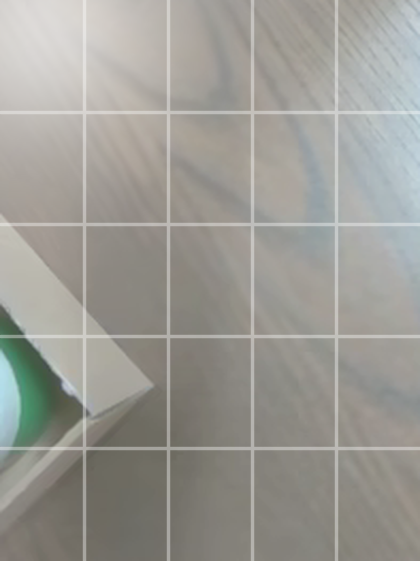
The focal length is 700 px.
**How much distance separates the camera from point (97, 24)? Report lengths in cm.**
~40.7 centimetres

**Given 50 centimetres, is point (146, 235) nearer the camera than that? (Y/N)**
Y

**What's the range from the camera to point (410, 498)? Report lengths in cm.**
~37.6 centimetres

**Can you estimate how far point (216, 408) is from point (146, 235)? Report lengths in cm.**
~10.5 centimetres

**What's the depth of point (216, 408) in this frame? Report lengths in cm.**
~39.6 centimetres

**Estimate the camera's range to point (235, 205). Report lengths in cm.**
~39.2 centimetres

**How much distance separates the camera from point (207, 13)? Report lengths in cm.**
~39.4 centimetres

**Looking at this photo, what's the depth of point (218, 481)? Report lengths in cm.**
~39.7 centimetres

